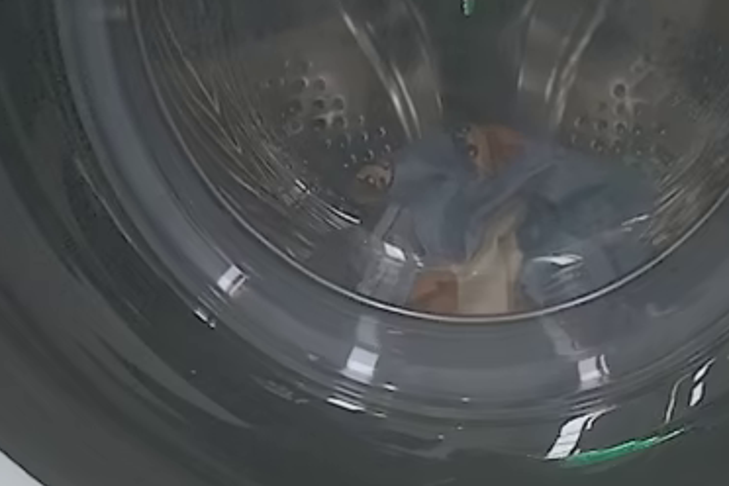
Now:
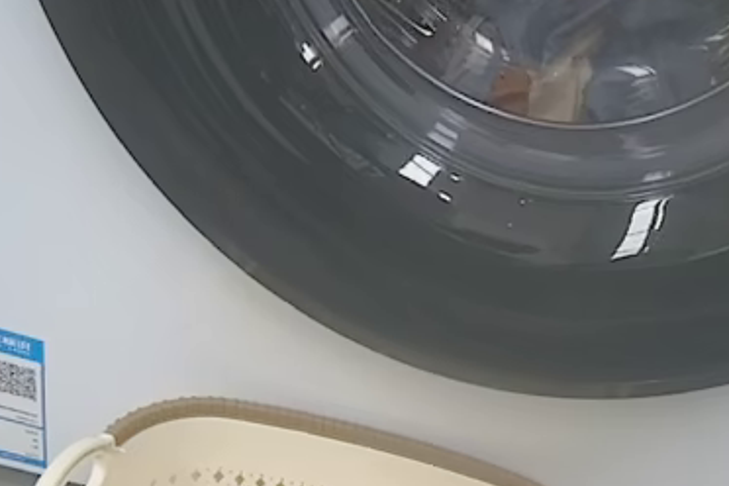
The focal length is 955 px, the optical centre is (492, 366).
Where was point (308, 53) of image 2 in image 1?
[201, 313]
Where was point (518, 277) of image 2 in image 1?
out of view
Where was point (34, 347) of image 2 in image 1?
out of view
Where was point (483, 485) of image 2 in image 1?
out of view
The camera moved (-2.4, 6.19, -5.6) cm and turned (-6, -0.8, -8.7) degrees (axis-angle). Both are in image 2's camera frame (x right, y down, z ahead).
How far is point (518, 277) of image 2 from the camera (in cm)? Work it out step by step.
Match in image 1: out of view, so can't triangulate
Estimated depth ≈ 46.1 cm
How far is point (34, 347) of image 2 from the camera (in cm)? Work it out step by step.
Match in image 1: out of view, so can't triangulate
Estimated depth ≈ 54.8 cm
